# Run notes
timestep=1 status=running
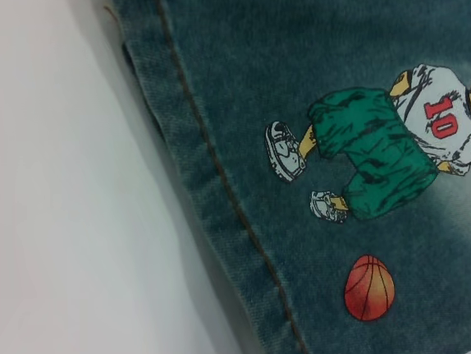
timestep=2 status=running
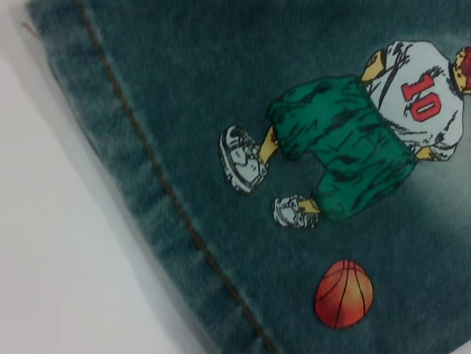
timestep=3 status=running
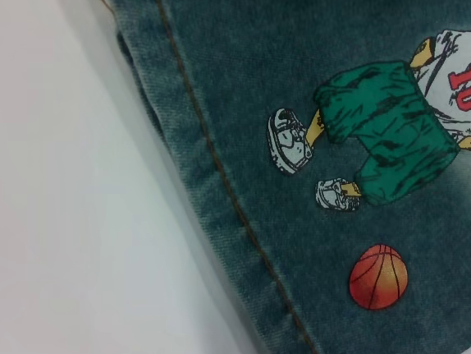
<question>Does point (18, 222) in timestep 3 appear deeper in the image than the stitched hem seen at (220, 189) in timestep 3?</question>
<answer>no</answer>
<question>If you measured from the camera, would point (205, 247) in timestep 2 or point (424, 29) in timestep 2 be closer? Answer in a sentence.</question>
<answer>For point (205, 247) in timestep 2 versus point (424, 29) in timestep 2, closer to the camera is point (205, 247) in timestep 2.</answer>
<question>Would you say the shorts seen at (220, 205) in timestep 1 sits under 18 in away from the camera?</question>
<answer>yes</answer>
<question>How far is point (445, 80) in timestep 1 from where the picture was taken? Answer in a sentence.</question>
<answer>Along the camera's viewing axis, point (445, 80) in timestep 1 is 10.4 in out.</answer>
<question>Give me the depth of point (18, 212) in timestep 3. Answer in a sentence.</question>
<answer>Point (18, 212) in timestep 3 is at a depth of 6.2 in.</answer>
